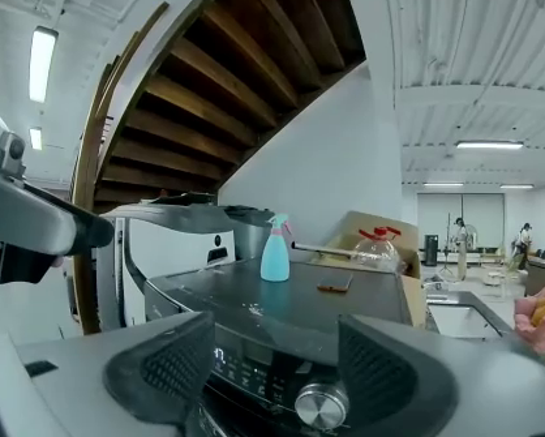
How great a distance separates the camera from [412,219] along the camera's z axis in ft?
17.953

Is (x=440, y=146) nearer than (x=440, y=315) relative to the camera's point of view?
No

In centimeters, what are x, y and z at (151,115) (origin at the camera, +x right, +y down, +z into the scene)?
(-87.5, -74.0, 118.9)

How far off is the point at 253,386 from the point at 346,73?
217.2cm

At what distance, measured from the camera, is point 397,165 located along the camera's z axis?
6.520ft

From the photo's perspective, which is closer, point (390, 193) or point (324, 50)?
point (324, 50)

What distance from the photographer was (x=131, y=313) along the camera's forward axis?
2.280 feet

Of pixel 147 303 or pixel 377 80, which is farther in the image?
pixel 377 80

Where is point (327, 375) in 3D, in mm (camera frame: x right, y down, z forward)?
(66, 191, 196)

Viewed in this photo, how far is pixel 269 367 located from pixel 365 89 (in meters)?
2.156

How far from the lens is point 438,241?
504.1 centimetres

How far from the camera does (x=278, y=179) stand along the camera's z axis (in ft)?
6.291

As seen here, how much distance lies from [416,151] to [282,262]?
4508 mm

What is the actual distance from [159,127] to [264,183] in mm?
1090

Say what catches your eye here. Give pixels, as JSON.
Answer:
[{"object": "dial", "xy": [321, 406]}]

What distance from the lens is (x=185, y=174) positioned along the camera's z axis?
77.71 inches

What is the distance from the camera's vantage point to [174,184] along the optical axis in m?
1.891

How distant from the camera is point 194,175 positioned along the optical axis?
2.048 meters
